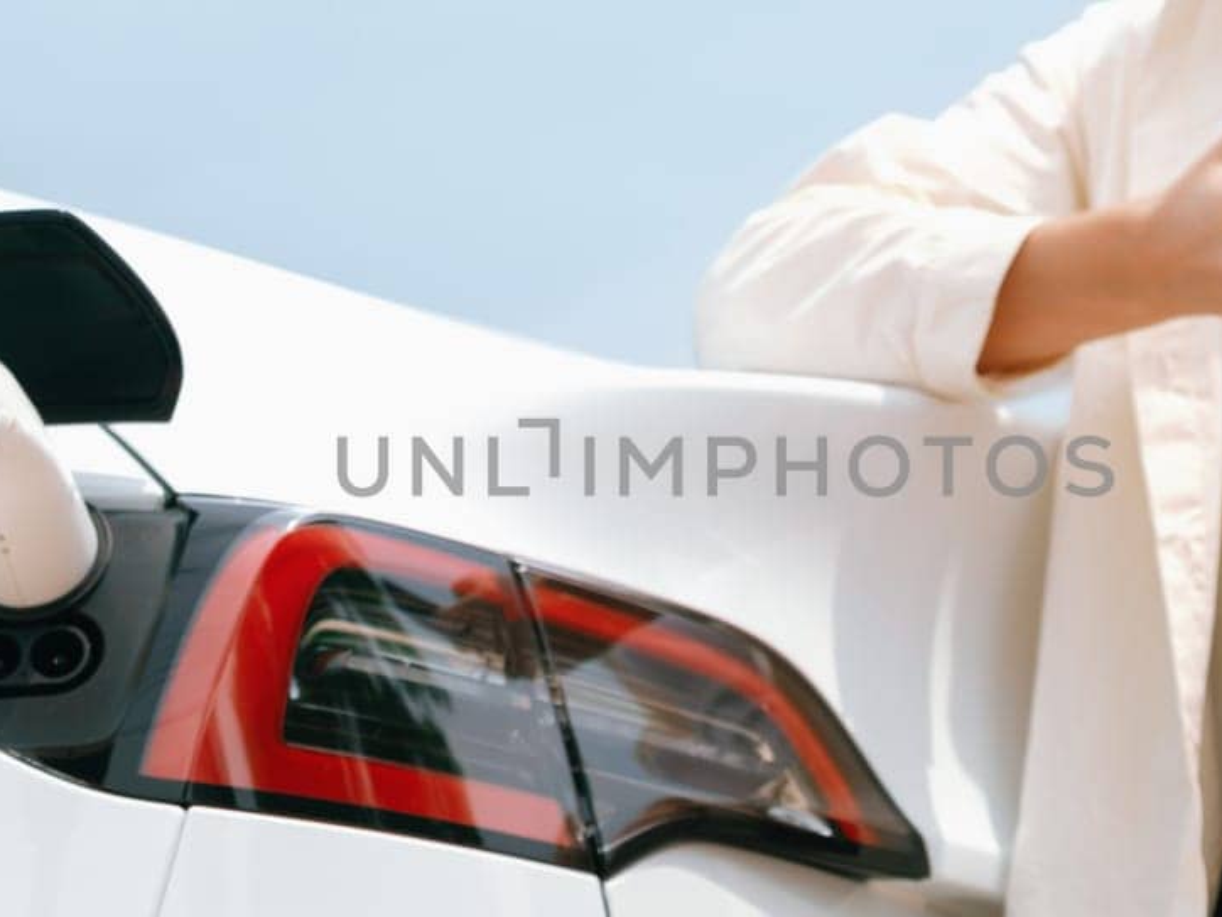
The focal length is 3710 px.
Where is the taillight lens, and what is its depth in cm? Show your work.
Location: (497, 705)
Opposite edges: (183, 645), (912, 828)
Apparent size = sqrt((912 - 183)^2 + (828 - 645)^2) = 752 px
Physical size ≈ 35.8 cm
Distance from the camera = focal length * physical size / apparent size = 3710 * 35.8 / 752 = 176.6 cm
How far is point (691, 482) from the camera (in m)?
1.92
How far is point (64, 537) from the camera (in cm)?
173.2
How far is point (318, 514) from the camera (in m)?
1.78
